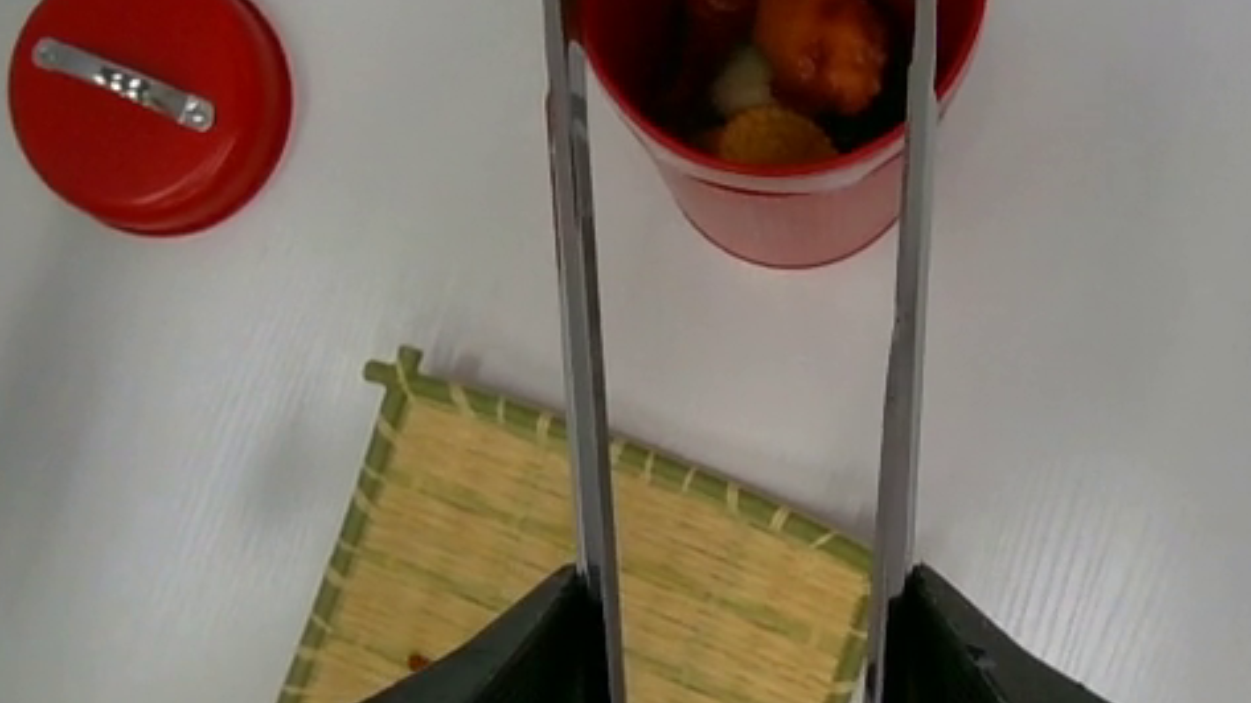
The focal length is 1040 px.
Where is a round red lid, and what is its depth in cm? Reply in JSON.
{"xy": [146, 72], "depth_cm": 39.9}
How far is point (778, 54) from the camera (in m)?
0.344
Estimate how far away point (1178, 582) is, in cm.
40.2
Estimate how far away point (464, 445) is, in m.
0.406
